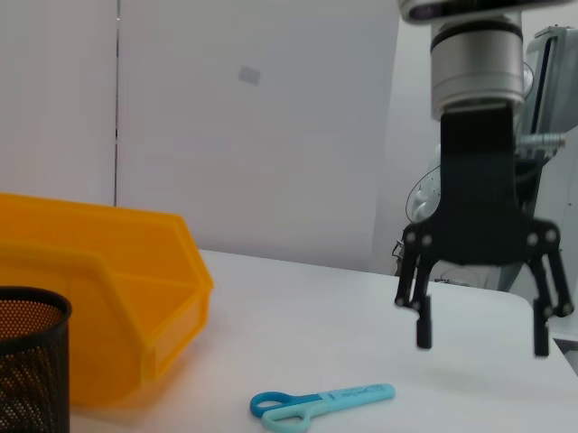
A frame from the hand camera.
what is the distance from camera to the surface at (534, 21) minus the distance to the surface at (274, 419)
A) 1013 millimeters
B) 2024 millimeters
C) 507 millimeters
-> B
The surface at (124, 290): how much farther than the surface at (134, 357)?
A) 131 millimeters
B) 283 millimeters
-> A
From where this photo was taken, how far away is the surface at (306, 363)?
A) 982 millimeters
B) 489 millimeters
C) 1972 millimeters
D) 3959 millimeters
-> B
How far away from the viewer does the surface at (147, 245) sit?
A) 128 millimeters
B) 489 millimeters
C) 66 millimeters
D) 251 millimeters
-> B
From the camera, how far is the surface at (328, 365)?
A) 815 millimeters
B) 1360 millimeters
C) 488 millimeters
-> C
